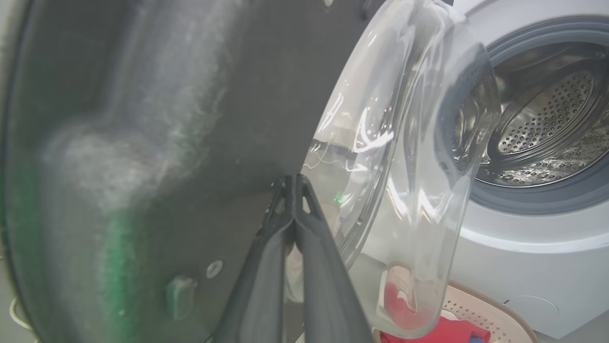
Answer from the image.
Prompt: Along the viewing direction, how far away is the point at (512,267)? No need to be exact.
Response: Roughly 49 cm

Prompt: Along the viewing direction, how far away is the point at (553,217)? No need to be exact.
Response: Roughly 43 cm

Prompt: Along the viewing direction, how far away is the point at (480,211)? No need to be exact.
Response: Roughly 48 cm

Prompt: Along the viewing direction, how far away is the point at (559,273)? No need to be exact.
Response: Roughly 45 cm

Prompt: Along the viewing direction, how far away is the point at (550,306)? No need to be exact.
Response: Roughly 50 cm

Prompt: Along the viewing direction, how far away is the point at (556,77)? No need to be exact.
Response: Roughly 57 cm

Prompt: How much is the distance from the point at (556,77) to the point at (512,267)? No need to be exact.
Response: Roughly 50 cm

